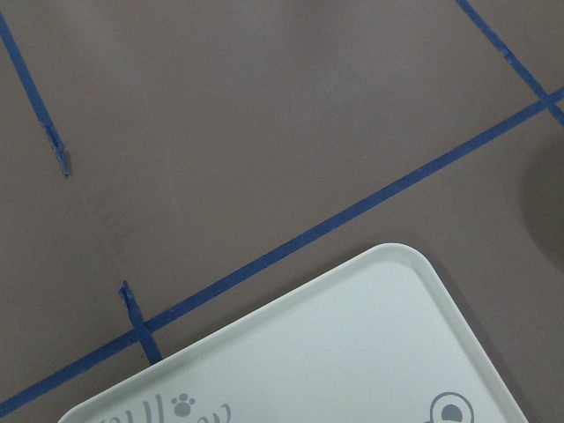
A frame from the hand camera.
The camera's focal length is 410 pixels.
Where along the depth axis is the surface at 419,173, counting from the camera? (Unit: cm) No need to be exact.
35 centimetres

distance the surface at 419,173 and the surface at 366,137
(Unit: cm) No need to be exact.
6 centimetres

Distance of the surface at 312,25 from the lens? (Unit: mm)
390 millimetres

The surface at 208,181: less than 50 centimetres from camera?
yes

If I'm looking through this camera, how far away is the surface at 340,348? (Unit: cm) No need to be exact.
31 centimetres

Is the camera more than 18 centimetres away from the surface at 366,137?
yes

